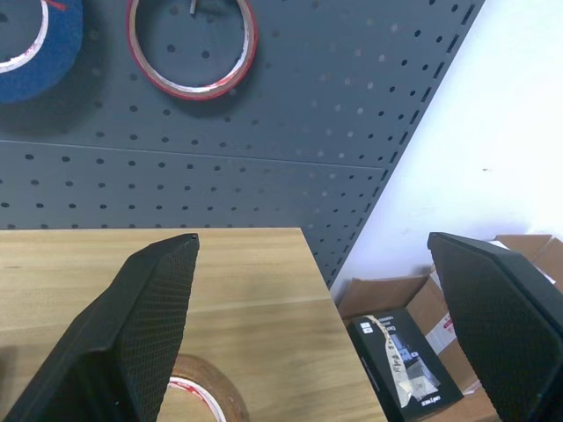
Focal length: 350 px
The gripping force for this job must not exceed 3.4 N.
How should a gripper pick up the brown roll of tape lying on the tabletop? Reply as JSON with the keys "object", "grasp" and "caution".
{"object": "brown roll of tape", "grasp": "pinch the ring wall with one finger inside the hole and one outside", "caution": "squeeze gently so the roll is not bent out of shape"}
depth of pixel 405,186 relative to pixel 191,278, how much more
Answer in inches. Roughly is fine.
14 in
What's the camera depth reading for the tape @ 201,396 (inches)? Roughly is fine.
9 in
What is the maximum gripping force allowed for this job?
3.4 N
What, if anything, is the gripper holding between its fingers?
Nothing, it's empty
Work out how much farther the cardboard box @ 413,352 lies from the camera than pixel 306,315 does. Answer in inches. Roughly is fine.
15 in
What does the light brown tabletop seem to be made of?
It seems to be made of wood.
